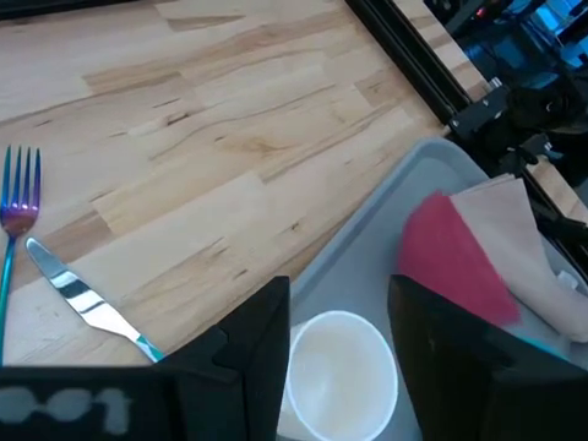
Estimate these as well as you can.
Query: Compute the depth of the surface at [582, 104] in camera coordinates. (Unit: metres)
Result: 0.451 metres.
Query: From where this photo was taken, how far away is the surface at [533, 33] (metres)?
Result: 2.443 metres.
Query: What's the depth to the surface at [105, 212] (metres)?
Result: 0.333 metres.
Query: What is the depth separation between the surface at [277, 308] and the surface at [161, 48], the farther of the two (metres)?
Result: 0.340 metres.
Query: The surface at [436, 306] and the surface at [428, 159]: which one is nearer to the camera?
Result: The surface at [436, 306].
